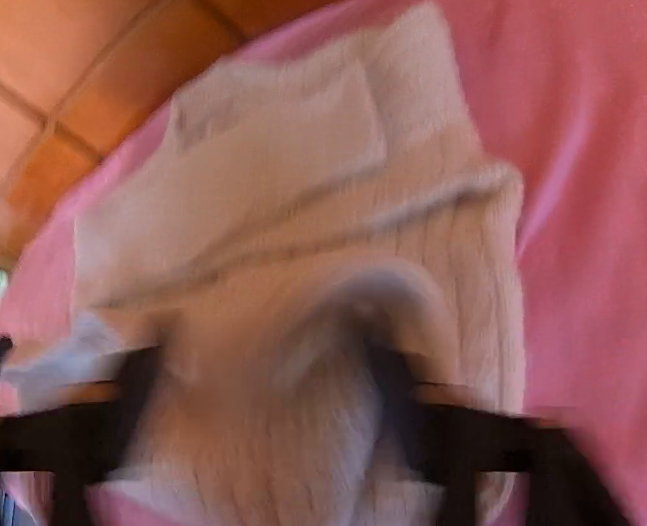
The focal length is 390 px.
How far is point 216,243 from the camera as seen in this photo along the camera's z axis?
27.0cm

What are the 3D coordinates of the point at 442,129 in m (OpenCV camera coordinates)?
(0.072, -0.075, 0.212)

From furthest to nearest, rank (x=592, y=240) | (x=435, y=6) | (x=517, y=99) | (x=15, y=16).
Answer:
(x=15, y=16), (x=435, y=6), (x=517, y=99), (x=592, y=240)

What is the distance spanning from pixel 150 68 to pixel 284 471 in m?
0.557

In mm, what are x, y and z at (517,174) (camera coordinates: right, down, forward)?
(102, -42, 180)

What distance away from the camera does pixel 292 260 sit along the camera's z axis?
228 millimetres

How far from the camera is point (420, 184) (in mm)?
197

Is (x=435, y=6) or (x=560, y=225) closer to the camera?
(x=560, y=225)

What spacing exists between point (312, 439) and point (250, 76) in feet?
1.048

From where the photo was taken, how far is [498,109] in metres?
0.205

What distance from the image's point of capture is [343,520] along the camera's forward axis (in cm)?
13.9

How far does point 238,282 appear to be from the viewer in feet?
0.800

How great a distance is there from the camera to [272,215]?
0.828 feet

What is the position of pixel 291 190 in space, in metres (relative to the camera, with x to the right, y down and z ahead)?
(-0.021, -0.047, 0.250)

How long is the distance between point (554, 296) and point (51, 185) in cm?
89.1

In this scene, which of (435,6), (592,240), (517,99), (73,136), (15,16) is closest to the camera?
(592,240)

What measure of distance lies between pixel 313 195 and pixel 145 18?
402 millimetres

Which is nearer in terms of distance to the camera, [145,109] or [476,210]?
[476,210]

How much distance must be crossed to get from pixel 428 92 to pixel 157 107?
1.599 ft

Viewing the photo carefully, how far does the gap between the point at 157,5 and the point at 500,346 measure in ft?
1.728

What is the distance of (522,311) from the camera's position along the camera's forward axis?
0.159 meters

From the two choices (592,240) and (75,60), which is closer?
(592,240)

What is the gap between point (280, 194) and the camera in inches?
9.95
